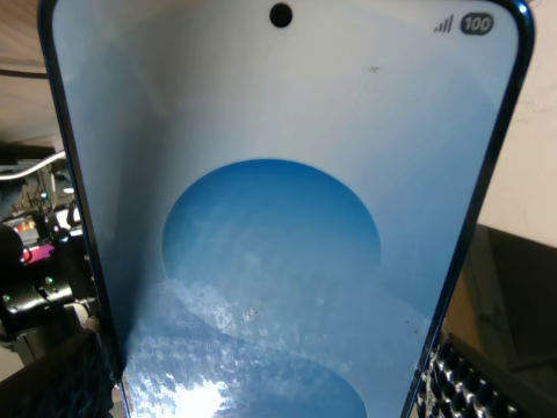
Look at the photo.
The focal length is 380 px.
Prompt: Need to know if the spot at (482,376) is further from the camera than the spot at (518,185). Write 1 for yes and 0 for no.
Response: 0

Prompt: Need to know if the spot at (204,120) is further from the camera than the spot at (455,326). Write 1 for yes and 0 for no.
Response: 0

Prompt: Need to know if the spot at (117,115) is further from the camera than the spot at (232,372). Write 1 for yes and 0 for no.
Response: 0

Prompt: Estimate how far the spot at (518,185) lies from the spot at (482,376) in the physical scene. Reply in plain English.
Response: Straight-line distance, the spot at (482,376) to the spot at (518,185): 69.6 centimeters.

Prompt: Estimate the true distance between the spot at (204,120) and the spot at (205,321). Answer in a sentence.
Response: The distance separating the spot at (204,120) and the spot at (205,321) is roughly 4.5 centimeters.

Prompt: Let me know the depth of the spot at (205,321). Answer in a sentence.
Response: The depth of the spot at (205,321) is 8.4 centimeters.

